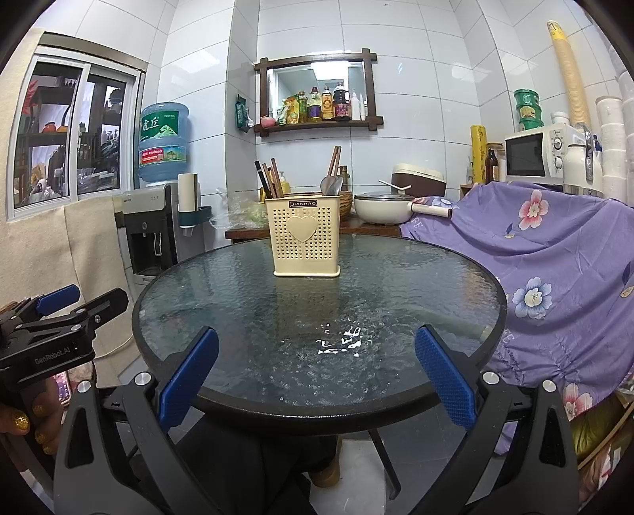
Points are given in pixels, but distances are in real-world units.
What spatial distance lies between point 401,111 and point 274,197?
1217 millimetres

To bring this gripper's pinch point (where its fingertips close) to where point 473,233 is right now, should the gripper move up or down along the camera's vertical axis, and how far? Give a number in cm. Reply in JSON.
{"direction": "up", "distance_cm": 12.1}

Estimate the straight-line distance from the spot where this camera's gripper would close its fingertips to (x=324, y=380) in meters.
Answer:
0.119

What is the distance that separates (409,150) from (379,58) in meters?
0.651

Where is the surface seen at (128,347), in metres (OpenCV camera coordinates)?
(-0.950, 0.466, 0.906)

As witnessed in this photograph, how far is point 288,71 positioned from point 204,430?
5.682 feet

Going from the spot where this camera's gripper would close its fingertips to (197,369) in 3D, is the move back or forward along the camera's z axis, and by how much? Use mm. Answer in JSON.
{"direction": "back", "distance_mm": 46}

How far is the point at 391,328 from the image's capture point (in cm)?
29.5

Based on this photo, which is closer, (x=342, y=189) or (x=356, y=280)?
(x=356, y=280)

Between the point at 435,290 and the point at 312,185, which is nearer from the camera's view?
the point at 435,290

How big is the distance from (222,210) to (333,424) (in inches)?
44.33

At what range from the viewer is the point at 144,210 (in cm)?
87.0

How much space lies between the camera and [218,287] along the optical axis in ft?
1.458

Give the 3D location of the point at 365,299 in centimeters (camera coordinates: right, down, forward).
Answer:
(7.9, 6.9, 37.9)

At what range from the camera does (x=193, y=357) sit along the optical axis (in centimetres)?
8.2

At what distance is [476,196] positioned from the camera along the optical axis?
1.029 metres

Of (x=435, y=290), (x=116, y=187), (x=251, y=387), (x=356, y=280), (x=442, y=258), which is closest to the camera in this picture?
(x=251, y=387)

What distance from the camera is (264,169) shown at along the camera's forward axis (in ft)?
1.505

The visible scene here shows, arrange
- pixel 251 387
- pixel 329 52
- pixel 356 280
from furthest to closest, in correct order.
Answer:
pixel 329 52, pixel 356 280, pixel 251 387

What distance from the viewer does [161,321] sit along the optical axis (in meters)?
0.314

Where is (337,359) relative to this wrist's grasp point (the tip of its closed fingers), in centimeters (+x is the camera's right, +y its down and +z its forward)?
(2.2, 7.4, 11.7)

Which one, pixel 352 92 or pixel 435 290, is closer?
pixel 435 290

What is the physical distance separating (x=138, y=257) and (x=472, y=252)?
1.463 metres

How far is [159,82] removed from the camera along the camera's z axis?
0.965m

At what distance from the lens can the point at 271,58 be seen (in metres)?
1.212

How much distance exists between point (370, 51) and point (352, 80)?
270 mm

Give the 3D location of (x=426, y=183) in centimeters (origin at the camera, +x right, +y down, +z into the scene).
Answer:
(55.7, -36.5, 110.3)
